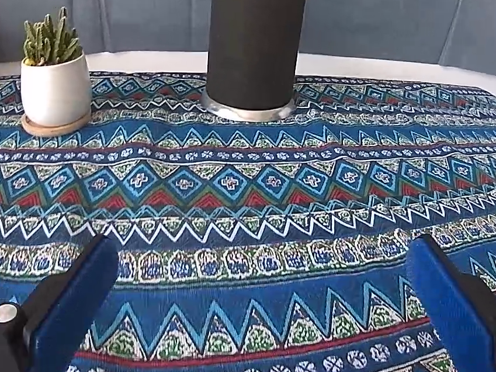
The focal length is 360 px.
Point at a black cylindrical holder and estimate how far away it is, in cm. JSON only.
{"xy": [256, 13], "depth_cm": 35.5}
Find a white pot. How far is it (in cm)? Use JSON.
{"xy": [55, 92], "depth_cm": 30.6}
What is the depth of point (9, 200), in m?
0.233
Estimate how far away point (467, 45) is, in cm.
71.0
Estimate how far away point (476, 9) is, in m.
0.671
